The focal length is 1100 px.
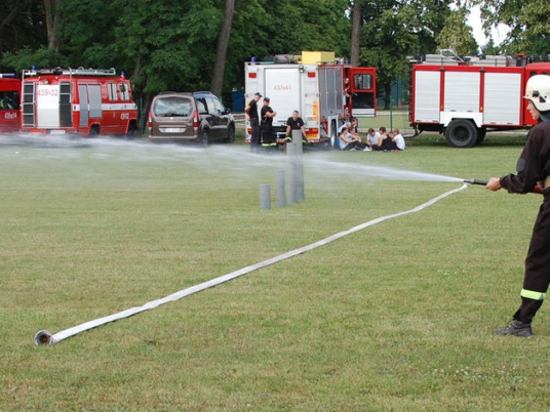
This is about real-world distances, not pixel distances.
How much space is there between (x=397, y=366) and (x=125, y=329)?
229 centimetres

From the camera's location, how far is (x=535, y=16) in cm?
4626

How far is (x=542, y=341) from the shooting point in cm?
787

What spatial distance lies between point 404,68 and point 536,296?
66925 mm

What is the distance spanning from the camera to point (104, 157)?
31.6 metres

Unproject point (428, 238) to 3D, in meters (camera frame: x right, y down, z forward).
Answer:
(1.93, 0.41, 13.70)

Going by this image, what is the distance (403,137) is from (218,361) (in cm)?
3177

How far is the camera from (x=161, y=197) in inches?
761

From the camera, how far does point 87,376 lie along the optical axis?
6.89 m

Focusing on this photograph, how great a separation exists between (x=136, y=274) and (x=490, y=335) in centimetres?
424

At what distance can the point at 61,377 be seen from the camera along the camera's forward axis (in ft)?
22.6

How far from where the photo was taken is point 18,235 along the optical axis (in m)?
14.2

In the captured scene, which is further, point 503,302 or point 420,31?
point 420,31

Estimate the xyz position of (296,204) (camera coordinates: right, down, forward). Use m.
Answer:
(0.35, -0.02, 17.91)

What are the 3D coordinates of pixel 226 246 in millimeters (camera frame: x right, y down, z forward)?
(-580, 484, 13078)

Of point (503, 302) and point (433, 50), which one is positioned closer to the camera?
point (503, 302)

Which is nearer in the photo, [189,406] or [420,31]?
[189,406]

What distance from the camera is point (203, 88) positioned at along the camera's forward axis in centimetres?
5217

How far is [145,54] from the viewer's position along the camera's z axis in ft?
151

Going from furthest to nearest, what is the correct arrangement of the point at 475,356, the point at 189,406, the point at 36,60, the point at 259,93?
the point at 36,60 → the point at 259,93 → the point at 475,356 → the point at 189,406

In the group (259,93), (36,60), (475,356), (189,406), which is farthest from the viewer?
(36,60)

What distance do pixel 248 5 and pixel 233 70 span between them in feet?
22.0

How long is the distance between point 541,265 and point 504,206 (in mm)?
9604
